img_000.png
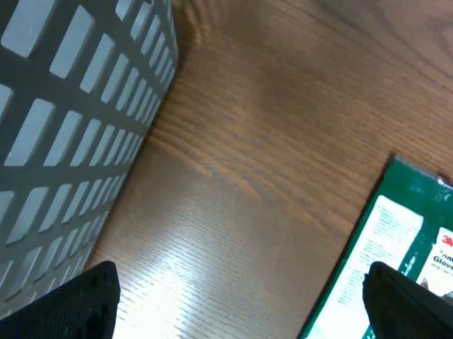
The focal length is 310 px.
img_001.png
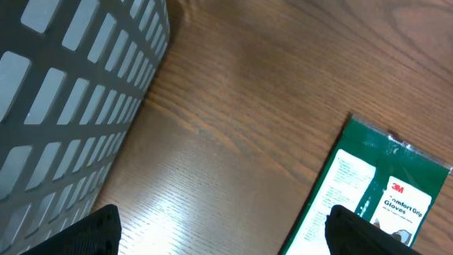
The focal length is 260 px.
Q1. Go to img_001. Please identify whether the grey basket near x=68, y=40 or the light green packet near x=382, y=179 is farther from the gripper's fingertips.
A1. light green packet

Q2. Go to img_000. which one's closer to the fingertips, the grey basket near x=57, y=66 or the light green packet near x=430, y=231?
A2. grey basket

